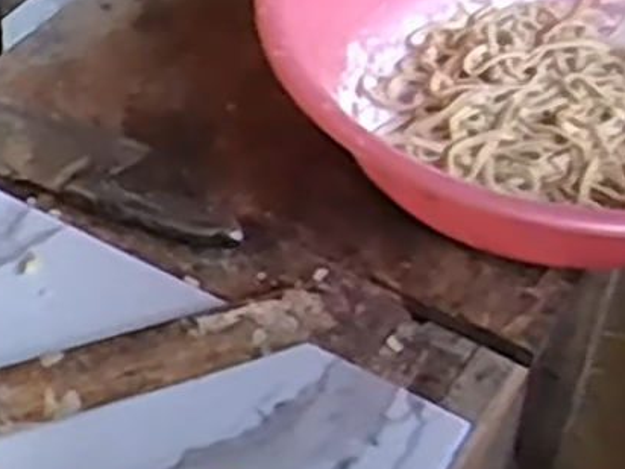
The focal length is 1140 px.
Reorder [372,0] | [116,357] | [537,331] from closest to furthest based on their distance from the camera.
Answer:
[116,357], [537,331], [372,0]

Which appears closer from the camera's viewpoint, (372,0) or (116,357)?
(116,357)

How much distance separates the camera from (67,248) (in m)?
0.720

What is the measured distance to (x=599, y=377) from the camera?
1.704m

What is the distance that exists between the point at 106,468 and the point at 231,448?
0.068 metres

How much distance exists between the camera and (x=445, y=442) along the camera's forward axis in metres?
0.630

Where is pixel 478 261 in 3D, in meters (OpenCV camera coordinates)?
(0.106, 0.017, 0.731)

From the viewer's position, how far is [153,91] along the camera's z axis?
84.5 centimetres

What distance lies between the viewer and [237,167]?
794mm

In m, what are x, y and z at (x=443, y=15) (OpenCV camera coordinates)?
(0.104, -0.173, 0.901)

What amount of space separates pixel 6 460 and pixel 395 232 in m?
0.288

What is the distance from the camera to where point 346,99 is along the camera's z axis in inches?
32.19

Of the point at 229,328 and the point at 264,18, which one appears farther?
the point at 264,18

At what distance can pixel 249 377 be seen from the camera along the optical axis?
26.04 inches

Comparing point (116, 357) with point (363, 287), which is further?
point (363, 287)

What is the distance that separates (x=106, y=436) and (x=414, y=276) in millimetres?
221

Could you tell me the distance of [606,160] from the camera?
77.3 centimetres

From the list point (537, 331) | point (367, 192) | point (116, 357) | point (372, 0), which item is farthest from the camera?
point (372, 0)

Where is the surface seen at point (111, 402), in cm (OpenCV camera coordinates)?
(-11.2, 9.4, 63.3)

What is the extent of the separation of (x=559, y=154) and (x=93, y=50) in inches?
14.26

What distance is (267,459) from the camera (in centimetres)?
61.8

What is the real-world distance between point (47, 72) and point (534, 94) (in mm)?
364

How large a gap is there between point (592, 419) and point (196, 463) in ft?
3.706
